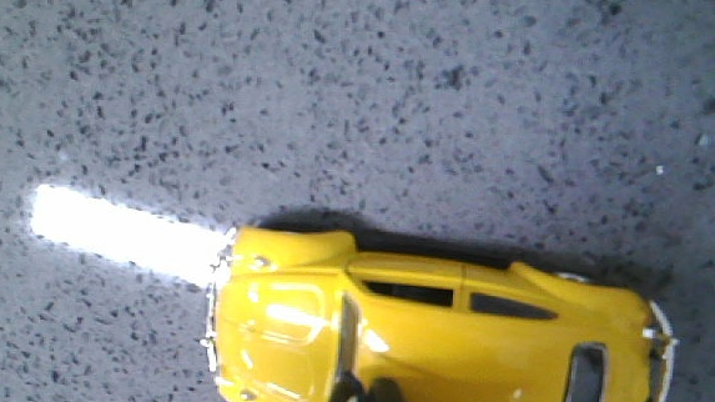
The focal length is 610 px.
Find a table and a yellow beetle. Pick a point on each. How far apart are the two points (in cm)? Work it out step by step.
Table: at (116, 337), depth ≈ 17.5 cm
Yellow beetle: at (441, 363), depth ≈ 12.3 cm
Difference in the image plane ≈ 8.7 cm
Depth difference = 17.5 − 12.3 = 5.2 cm
Total distance = √(difference in the image plane² + depth difference²) = √(8.7² + 5.2²) = 10.1 cm
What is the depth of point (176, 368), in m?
0.175
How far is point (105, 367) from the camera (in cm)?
17.8
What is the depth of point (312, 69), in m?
0.152
